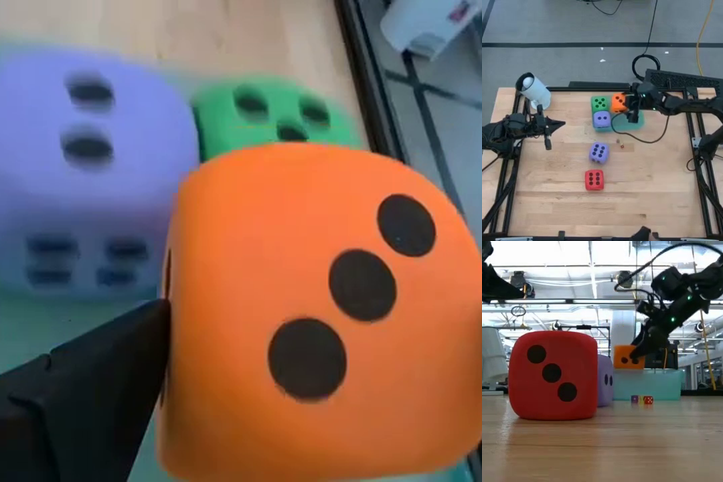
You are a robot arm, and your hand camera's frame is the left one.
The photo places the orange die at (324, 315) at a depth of 3.5 inches.
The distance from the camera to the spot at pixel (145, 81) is 7.3 inches.
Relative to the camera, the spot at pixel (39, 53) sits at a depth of 6.8 inches.
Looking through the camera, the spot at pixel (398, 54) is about 81.2 inches away.
